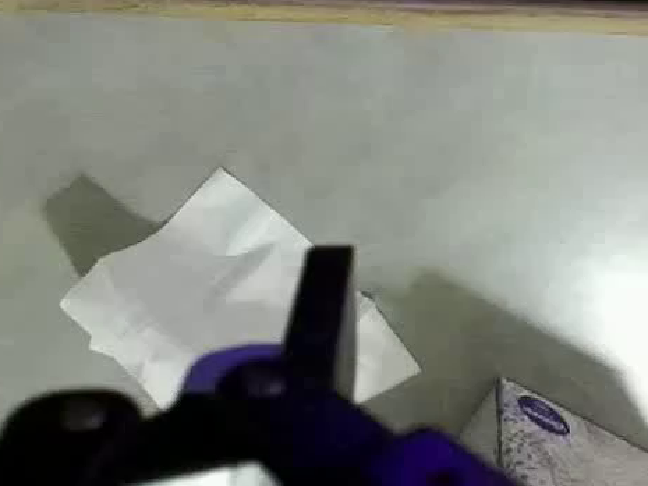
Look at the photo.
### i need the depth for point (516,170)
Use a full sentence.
The picture puts point (516,170) at a depth of 49.6 cm.

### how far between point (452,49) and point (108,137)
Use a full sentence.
Point (452,49) and point (108,137) are 17.4 cm apart.

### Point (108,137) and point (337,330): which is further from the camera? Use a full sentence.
From the camera's viewpoint, the farther of point (108,137) and point (337,330) is point (108,137).

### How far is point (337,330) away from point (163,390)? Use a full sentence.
The estimated distance from point (163,390) to point (337,330) is 34.9 cm.

